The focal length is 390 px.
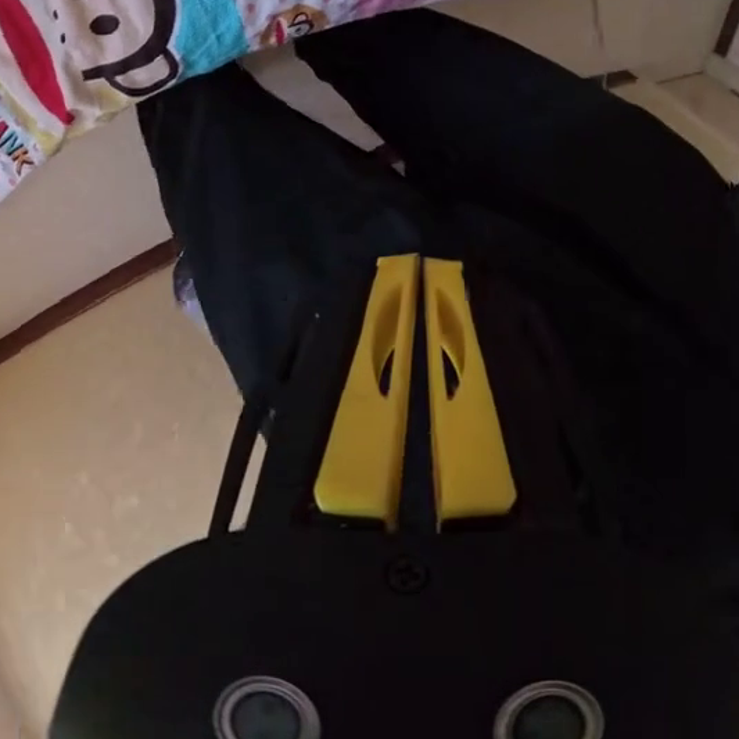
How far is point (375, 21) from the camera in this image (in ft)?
1.099

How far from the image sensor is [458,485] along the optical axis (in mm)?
70

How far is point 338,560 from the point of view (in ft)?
0.188

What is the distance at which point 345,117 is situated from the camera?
33.21 inches

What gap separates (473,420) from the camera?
0.255 ft

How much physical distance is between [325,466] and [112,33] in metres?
0.306

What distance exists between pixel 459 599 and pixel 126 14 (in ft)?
1.098

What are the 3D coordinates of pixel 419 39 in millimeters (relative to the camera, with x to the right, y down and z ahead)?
(43, -347, 314)

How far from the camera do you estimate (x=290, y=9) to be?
0.207 m

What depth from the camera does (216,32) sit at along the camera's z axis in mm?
204

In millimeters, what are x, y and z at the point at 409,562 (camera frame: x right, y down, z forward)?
(5, 29, 56)

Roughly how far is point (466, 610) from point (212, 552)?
1.55 inches

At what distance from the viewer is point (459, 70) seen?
29.6cm

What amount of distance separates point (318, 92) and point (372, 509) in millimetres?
964

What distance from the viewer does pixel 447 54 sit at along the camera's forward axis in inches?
11.85

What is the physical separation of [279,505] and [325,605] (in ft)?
0.070

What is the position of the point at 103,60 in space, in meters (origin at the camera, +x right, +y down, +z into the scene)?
(-0.202, -0.197, 0.184)
